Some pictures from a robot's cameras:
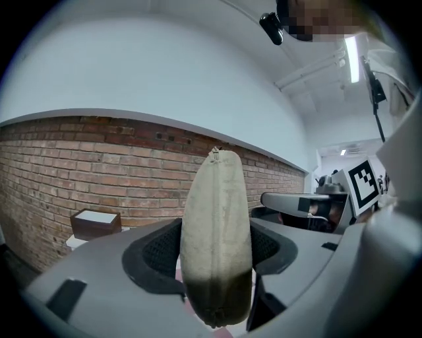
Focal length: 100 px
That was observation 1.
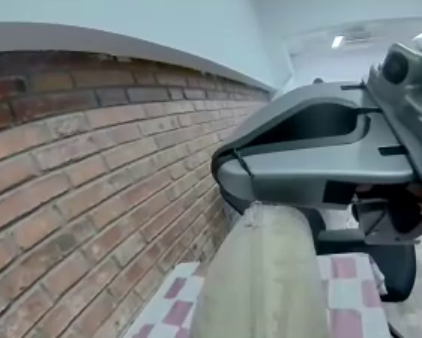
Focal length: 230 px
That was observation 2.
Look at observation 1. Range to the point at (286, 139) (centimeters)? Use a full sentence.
The image puts the point at (286, 139) at a depth of 109.3 cm.
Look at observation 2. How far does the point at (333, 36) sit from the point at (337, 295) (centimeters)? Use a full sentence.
The 3D distance between the point at (337, 295) and the point at (333, 36) comes to 429.7 cm.
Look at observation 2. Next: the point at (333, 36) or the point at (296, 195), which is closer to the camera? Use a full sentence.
The nearer to the camera, of the point at (333, 36) and the point at (296, 195), is the point at (296, 195).
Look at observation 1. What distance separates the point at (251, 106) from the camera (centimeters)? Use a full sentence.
The image puts the point at (251, 106) at a depth of 77.3 cm.
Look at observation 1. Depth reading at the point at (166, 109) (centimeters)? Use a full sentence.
From the lens, the point at (166, 109) is about 44.1 cm away.
